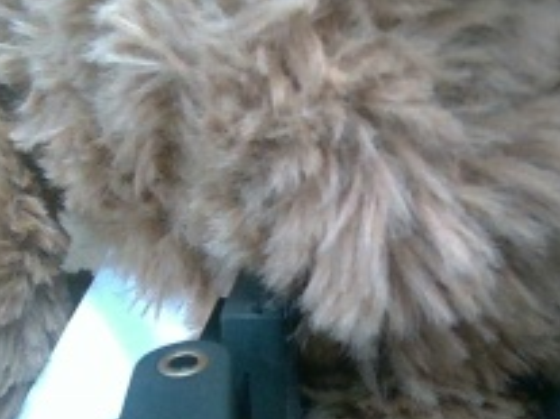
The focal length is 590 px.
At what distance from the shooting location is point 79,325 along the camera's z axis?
0.358 ft

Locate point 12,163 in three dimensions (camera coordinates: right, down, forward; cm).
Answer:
(-4.3, -0.7, 10.2)

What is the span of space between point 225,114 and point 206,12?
13mm

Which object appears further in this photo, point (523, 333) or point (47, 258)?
point (47, 258)

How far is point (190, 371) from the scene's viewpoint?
2.73 inches

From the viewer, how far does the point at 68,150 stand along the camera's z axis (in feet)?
0.30

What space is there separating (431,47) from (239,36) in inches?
0.89

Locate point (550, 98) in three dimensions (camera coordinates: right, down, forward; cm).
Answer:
(3.0, -1.3, 6.3)

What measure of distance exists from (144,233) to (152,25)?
3.0cm

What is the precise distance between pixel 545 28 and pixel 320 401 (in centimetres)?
5.6

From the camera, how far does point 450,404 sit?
0.249 feet

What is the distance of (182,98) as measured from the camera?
0.08 metres

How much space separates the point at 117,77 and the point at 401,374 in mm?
54

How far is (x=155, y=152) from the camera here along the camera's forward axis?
8.2cm

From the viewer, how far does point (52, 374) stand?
109 millimetres

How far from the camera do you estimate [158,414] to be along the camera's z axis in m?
0.06

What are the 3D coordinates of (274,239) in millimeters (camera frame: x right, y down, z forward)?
(0, 4, 73)

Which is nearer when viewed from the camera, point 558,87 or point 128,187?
point 558,87

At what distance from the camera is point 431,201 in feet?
0.22

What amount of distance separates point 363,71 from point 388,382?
0.04 m
